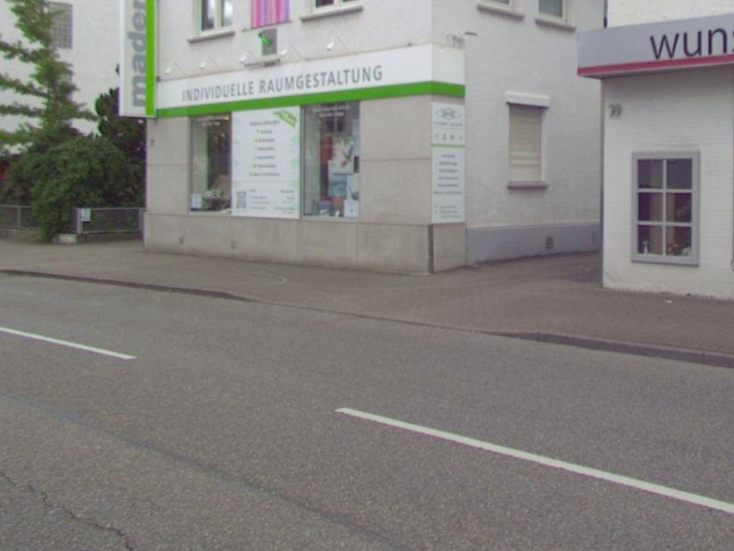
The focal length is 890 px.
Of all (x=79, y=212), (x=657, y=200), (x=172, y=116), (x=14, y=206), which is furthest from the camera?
(x=14, y=206)

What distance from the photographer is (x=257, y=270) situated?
17.1m

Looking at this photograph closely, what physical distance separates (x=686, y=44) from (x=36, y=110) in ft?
106

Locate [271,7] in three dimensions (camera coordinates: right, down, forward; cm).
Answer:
(-189, -523, 1813)

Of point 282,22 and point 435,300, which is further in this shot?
point 282,22

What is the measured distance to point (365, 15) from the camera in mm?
16065

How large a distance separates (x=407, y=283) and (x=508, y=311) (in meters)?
3.24

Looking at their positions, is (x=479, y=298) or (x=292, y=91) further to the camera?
(x=292, y=91)

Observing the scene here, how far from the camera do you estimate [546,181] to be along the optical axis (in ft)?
56.1

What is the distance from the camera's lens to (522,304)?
11659 millimetres

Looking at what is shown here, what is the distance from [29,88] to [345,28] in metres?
25.0

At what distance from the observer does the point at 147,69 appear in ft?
70.8

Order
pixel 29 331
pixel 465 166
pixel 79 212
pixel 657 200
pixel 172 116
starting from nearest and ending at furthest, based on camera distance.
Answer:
pixel 29 331
pixel 657 200
pixel 465 166
pixel 172 116
pixel 79 212

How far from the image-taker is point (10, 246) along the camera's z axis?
26.5 m

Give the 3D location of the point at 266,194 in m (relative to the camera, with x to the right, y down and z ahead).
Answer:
(-1.96, -1.61, 18.58)

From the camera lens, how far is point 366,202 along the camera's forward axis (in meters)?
16.3

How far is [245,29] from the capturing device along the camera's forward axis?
62.3ft

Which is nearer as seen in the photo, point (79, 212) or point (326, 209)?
point (326, 209)

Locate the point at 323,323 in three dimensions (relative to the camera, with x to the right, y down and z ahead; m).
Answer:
(-0.50, 0.55, 11.33)

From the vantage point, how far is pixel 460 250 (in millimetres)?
15460

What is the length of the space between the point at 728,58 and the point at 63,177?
20.2 m

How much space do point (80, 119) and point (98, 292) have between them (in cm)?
2089

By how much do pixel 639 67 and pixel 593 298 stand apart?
3.04 m
